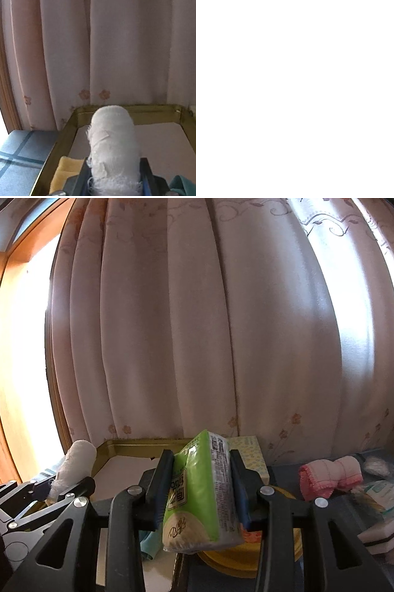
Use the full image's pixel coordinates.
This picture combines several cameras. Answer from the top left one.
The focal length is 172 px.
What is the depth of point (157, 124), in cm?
31.8
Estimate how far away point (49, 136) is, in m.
0.313
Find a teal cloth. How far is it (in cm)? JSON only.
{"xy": [185, 187], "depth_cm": 15.4}
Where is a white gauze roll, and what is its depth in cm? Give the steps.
Pixel: (114, 149)
Endpoints: (87, 164), (139, 161)
Size in pixels = √((139 − 87)² + (164 − 161)²) = 52 px
True size ≈ 3.4 cm
Distance from the camera = focal length × true size / size in pixels = 172 × 3.4 / 52 = 11.2 cm
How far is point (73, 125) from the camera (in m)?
0.292
